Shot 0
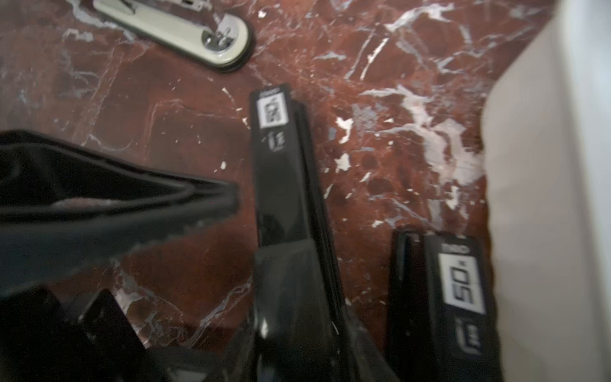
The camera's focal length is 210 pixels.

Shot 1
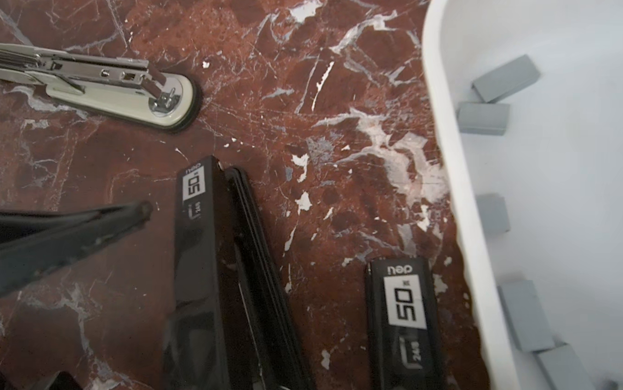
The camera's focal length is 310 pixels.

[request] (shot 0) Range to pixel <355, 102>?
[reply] Roughly 14 cm from the viewpoint.
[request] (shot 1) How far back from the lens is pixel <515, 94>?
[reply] It's about 17 cm away.
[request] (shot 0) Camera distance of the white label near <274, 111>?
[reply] Somewhere near 11 cm.
